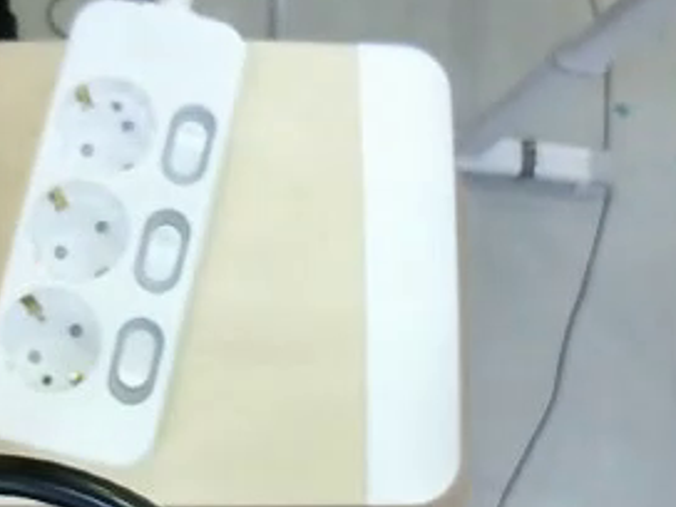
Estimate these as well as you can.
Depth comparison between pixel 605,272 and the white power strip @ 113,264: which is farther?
Looks like pixel 605,272.
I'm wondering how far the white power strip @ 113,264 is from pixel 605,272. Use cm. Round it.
It's about 122 centimetres.
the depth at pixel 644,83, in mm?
Approximately 1491 millimetres.
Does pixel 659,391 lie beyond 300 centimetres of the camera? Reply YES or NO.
NO
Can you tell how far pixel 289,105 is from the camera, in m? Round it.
Somewhere near 0.39 metres.
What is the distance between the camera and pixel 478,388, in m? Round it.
I'd say 1.37 metres.
